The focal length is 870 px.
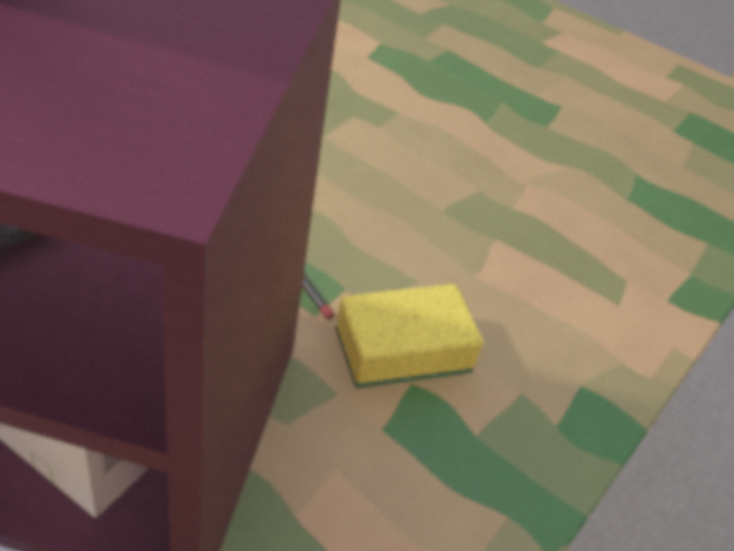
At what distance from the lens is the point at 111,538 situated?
497 mm

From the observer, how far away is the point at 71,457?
47.1cm

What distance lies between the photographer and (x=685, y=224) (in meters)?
0.80

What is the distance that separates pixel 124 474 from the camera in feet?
1.67

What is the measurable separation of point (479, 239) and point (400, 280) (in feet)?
0.30

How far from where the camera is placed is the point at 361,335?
1.996ft

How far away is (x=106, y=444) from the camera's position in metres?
0.39

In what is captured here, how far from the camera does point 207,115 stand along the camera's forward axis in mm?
338

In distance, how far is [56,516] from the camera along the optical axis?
19.71 inches

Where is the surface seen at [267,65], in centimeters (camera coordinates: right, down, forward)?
(-4.2, -8.9, 36.7)

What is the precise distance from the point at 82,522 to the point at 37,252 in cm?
16.3

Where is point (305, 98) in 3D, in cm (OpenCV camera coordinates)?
(-2.9, -8.4, 41.1)

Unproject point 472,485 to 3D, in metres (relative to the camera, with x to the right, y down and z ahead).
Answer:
(0.069, 0.138, 0.580)

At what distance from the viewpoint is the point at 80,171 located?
0.999 ft
